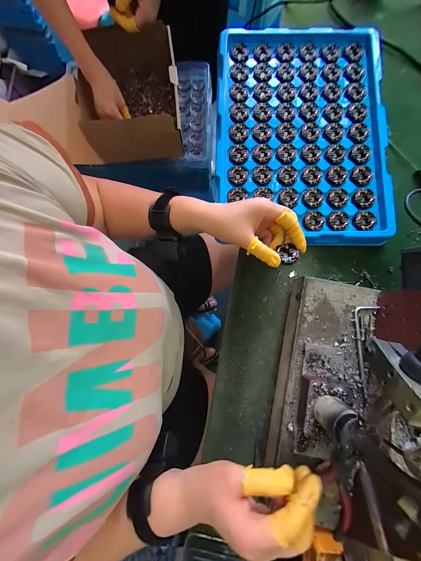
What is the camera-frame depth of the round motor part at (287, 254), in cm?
27.2
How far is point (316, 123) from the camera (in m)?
0.326
